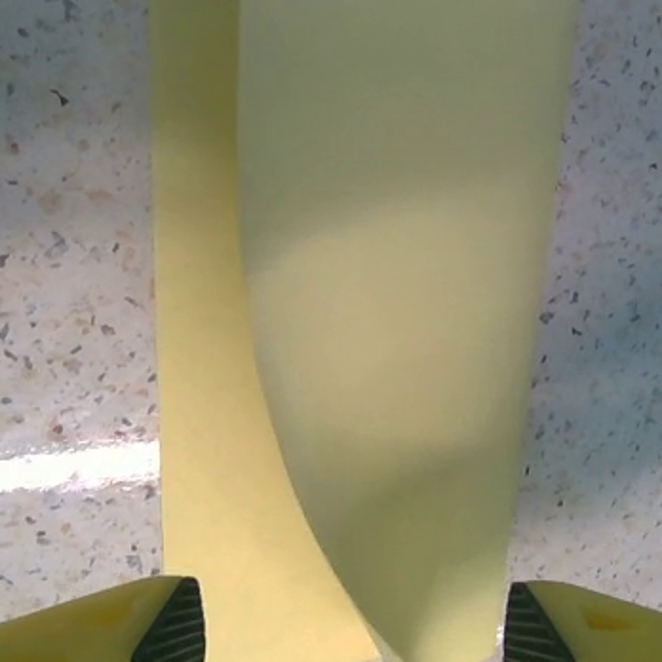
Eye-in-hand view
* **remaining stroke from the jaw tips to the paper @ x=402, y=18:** 103 mm
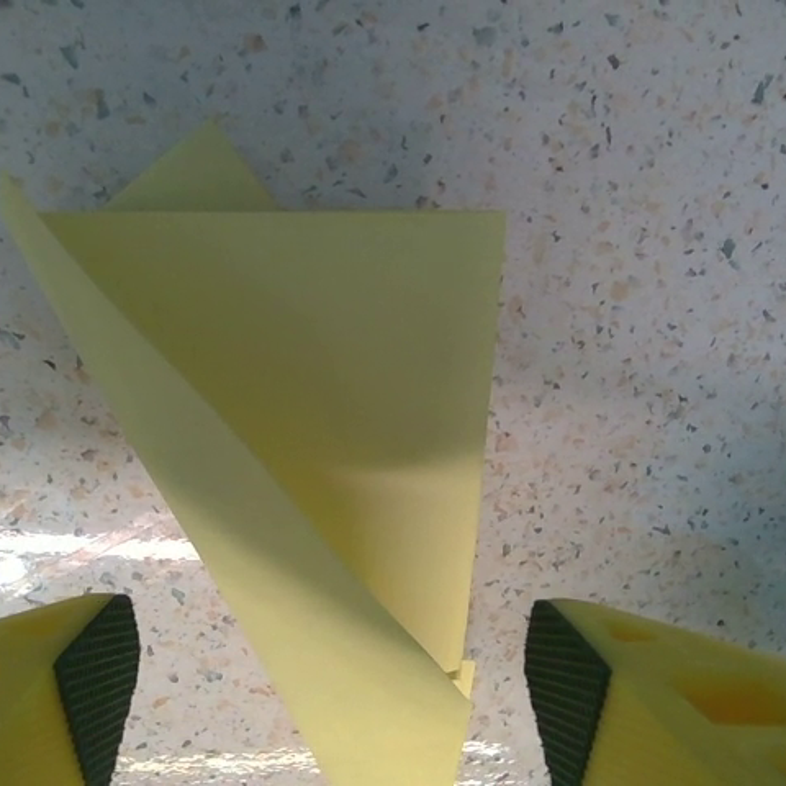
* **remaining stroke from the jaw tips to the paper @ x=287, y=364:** 34 mm
